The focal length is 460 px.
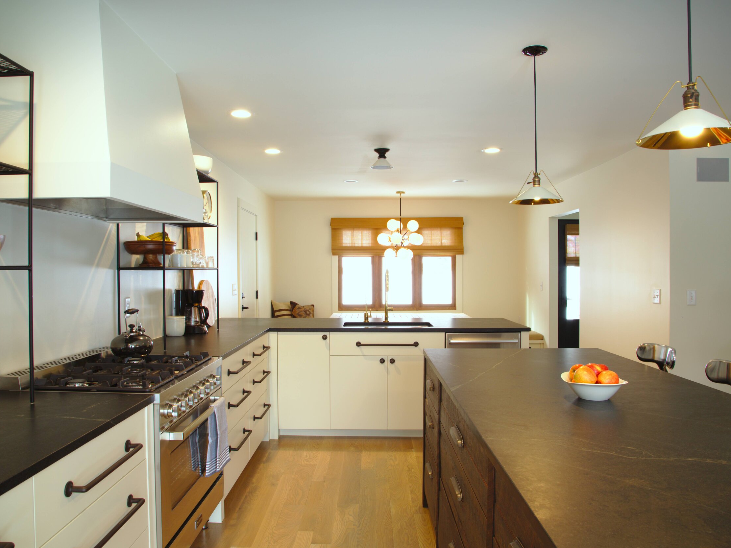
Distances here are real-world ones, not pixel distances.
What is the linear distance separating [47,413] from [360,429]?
2.51 meters

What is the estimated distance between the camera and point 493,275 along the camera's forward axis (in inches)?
285

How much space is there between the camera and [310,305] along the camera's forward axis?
23.0ft

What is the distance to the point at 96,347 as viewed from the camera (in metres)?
2.32

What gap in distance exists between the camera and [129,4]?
5.73 ft

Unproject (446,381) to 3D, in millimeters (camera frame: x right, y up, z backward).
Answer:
(332, -444, -1884)

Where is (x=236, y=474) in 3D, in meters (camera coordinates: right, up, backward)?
(-0.75, -1.18, -2.67)

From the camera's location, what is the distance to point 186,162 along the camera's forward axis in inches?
92.2

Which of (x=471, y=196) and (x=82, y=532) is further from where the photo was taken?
(x=471, y=196)

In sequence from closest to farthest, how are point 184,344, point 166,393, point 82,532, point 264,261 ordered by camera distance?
point 82,532 < point 166,393 < point 184,344 < point 264,261

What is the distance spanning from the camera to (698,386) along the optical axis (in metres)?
1.83

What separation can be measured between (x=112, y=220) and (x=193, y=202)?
1.43 feet

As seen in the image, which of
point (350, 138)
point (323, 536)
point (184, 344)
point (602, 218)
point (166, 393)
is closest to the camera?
point (166, 393)

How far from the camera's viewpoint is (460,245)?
7.14 meters

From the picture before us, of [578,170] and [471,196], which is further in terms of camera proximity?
[471,196]

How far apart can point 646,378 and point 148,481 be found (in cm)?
201

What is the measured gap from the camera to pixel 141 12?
181 centimetres

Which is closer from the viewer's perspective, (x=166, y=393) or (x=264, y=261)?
(x=166, y=393)

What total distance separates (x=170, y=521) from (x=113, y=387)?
562 millimetres

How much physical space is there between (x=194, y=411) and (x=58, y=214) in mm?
1065

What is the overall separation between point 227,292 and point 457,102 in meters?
2.85

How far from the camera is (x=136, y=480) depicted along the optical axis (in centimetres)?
153

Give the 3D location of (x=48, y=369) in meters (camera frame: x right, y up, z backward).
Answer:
(-1.29, -0.39, -1.85)
